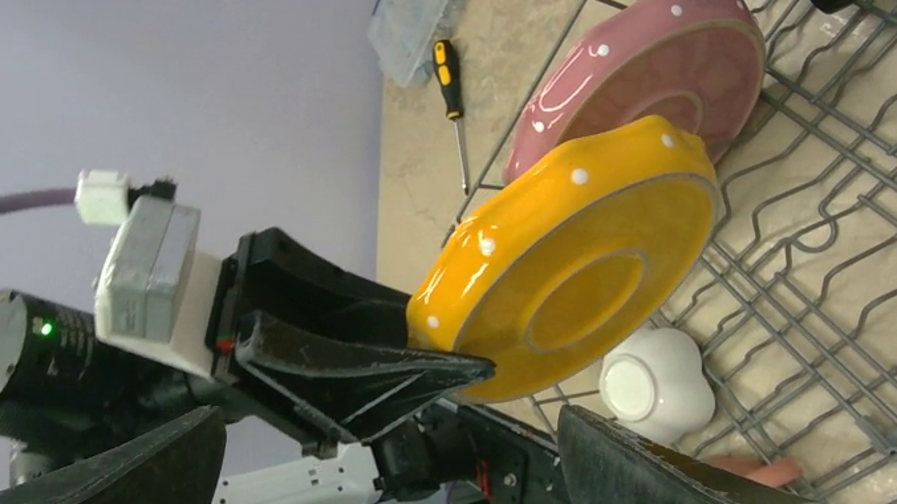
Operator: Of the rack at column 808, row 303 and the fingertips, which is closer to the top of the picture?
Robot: The rack at column 808, row 303.
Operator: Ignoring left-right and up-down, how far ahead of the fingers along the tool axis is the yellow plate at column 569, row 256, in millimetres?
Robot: 118 millimetres.
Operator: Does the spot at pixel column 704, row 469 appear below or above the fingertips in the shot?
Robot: Below.
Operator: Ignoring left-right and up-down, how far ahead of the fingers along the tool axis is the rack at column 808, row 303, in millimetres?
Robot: 186 millimetres.
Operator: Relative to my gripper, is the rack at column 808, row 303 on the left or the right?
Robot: Right.
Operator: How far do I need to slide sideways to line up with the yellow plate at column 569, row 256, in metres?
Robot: 0.085 metres to the right.
